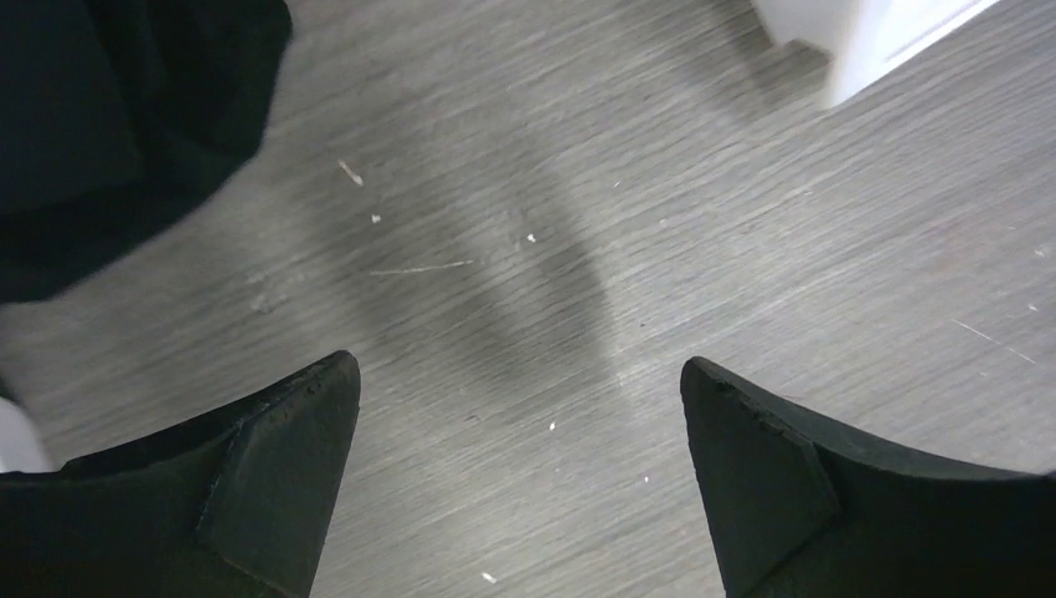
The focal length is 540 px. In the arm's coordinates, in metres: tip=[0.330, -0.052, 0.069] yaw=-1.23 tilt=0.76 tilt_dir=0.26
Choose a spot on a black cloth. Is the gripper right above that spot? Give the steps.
Black cloth: pixel (137, 77)
Where the gripper would land: (510, 334)
Error right in the picture: about -0.100 m
Error up in the picture: about 0.077 m
Picture right, in the arm's axes = (cos(yaw), sin(yaw)) = (cos(-1.23), sin(-1.23)) = (0.334, -0.942)
Picture up, in the arm's axes = (-sin(yaw), cos(yaw)) = (0.942, 0.334)
Move = error right * picture right + error up * picture up = -0.100 * (0.334, -0.942) + 0.077 * (0.942, 0.334) = (0.039, 0.120) m
New position = tip + move = (0.330, -0.052) + (0.039, 0.120) = (0.369, 0.068) m
Distance to move = sqrt(0.039^2 + 0.120^2) = 0.126 m
Lined up (within 0.02 m)? 0.126 >= 0.02, so no
